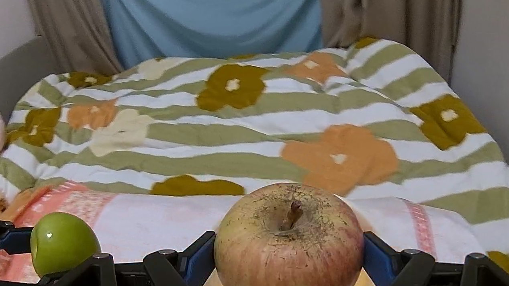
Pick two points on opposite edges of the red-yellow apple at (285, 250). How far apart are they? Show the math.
Physical size ≈ 6.2 cm
Edge pixels: (214, 250), (363, 250)
Size in the image = 363 - 214 = 149 px
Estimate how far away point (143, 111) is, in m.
0.957
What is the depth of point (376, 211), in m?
0.363
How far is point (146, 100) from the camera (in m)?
1.009
